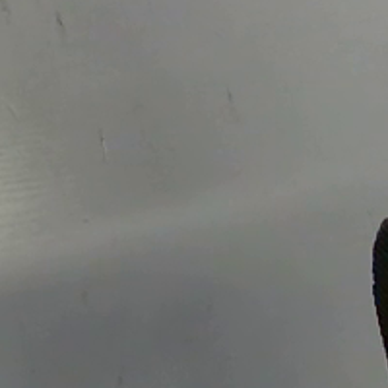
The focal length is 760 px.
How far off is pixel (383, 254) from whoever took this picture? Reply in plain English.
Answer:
I'd estimate 14.4 centimetres.
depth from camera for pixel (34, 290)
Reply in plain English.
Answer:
About 33.0 centimetres.
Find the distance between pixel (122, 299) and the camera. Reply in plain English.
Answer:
34.0 centimetres.
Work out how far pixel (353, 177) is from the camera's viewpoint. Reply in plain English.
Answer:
Estimated at 37.2 centimetres.
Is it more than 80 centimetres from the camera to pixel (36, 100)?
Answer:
No.
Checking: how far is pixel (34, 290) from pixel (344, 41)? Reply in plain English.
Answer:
approx 19.1 centimetres
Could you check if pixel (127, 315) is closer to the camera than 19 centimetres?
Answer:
No.
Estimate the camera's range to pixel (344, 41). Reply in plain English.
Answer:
Roughly 37.6 centimetres from the viewpoint.
